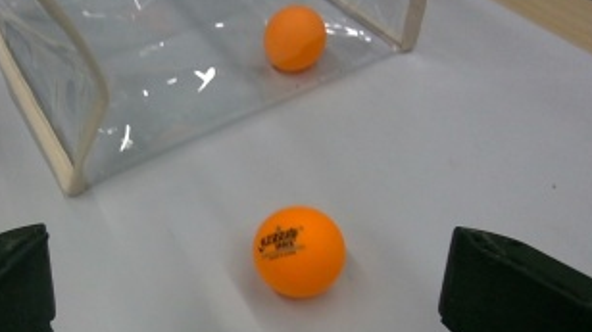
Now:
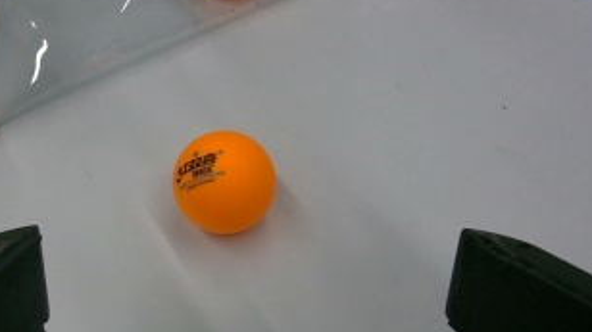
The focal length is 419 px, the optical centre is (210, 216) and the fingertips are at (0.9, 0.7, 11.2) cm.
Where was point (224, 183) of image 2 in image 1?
[303, 255]
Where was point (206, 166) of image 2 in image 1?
[288, 239]
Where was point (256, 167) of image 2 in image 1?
[330, 242]
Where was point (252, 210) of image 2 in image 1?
[324, 278]
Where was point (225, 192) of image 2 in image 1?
[303, 263]
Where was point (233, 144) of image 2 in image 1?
[311, 221]
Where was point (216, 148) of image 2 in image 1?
[296, 224]
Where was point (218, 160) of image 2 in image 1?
[299, 235]
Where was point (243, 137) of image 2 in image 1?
[319, 214]
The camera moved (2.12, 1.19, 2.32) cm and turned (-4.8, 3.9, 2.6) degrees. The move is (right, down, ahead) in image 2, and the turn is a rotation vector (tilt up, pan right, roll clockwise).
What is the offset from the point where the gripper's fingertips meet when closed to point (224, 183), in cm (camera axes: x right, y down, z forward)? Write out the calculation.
Same point in image 1: (303, 255)
Lens distortion: small
Corrected for the turn = (303, 255) rotated by (4.8, -3.9, -2.6) degrees = (274, 216)
Shift in x = 274 - 224 = 50 px
Pixels from centre = 274 - 210 = 64 px
Depth = (focal length * move right - pixels from centre * move ahead) / shift = (419 * 2.12 - 64 * 2.32) / 50 = (888.28 - 148.48) / 50 = 739.8 / 50 = 14.8 cm
Right of the camera = (x - centre x) * depth / focal length = (224 - 210) * 14.8 / 419 = 0.5 cm
Down from the camera = (y - centre y) * depth / focal length = (183 - 216) * 14.8 / 419 = -1.2 cm
Offset = (right, down, depth) - fingertips = (0.5, -1.2, 14.8) - (0.9, 0.7, 11.2) = (-0.4, -1.9, 3.6) cm
Would the fingertips close on that exact spot? no
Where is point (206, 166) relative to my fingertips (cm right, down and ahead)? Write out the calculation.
Same point in image 1: (288, 239)
Lens distortion: small
Corrected for the turn = (288, 239) rotated by (4.8, -3.9, -2.6) degrees = (259, 201)
Shift in x = 259 - 206 = 53 px
Pixels from centre = 259 - 210 = 49 px
Depth = (focal length * move right - pixels from centre * move ahead) / shift = (419 * 2.12 - 49 * 2.32) / 53 = (888.28 - 113.68) / 53 = 774.6 / 53 = 14.6 cm
Right of the camera = (x - centre x) * depth / focal length = (206 - 210) * 14.6 / 419 = -0.1 cm
Down from the camera = (y - centre y) * depth / focal length = (166 - 216) * 14.6 / 419 = -1.7 cm
Offset = (right, down, depth) - fingertips = (-0.1, -1.7, 14.6) - (0.9, 0.7, 11.2) = (-1.0, -2.4, 3.4) cm
Would the fingertips close on that exact spot? no
